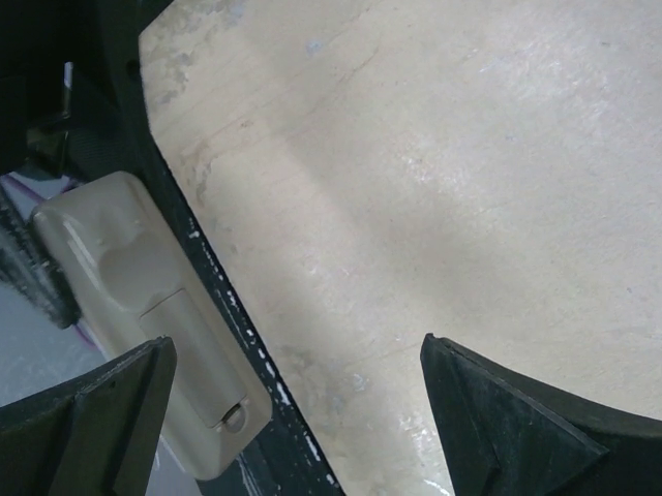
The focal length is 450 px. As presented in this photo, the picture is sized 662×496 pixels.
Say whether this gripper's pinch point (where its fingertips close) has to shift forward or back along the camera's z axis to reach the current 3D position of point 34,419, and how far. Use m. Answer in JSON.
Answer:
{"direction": "back", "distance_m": 0.078}

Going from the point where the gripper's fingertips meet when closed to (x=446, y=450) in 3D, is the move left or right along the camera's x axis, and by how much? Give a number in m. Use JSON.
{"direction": "right", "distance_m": 0.042}

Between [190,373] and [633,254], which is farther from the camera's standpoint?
[633,254]

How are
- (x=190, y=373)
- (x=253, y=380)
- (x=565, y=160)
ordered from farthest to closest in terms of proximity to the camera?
(x=565, y=160), (x=253, y=380), (x=190, y=373)

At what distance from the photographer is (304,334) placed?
1.144ft

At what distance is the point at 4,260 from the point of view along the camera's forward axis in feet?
0.500

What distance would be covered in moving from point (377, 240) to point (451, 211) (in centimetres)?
5.6

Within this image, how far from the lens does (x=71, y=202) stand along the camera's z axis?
16.3 cm

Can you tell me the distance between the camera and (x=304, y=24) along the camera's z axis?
397mm

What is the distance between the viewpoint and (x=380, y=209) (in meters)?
0.338

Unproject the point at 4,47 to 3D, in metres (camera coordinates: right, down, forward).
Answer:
(-0.118, -0.073, 0.154)

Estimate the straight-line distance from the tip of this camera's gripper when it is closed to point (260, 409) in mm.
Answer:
73

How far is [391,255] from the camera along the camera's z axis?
328 mm

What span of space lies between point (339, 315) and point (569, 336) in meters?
0.150

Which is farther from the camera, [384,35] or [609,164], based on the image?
[384,35]

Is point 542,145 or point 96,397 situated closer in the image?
point 96,397

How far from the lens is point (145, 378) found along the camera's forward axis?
0.371 ft

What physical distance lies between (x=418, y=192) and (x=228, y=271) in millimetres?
176

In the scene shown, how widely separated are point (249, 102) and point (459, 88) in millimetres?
187

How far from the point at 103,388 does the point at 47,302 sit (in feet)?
0.281

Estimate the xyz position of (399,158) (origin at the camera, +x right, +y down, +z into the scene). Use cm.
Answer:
(5.0, -6.6, 33.8)

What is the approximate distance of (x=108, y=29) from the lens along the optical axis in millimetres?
164

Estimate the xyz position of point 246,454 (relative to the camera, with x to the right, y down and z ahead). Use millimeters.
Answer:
(-67, 163, 349)

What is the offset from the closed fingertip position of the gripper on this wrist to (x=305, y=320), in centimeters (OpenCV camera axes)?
(-0.9, 2.9, 20.3)

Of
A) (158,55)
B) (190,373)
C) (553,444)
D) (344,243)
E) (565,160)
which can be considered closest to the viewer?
(553,444)

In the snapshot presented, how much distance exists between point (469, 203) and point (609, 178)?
81 millimetres

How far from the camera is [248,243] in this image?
1.265ft
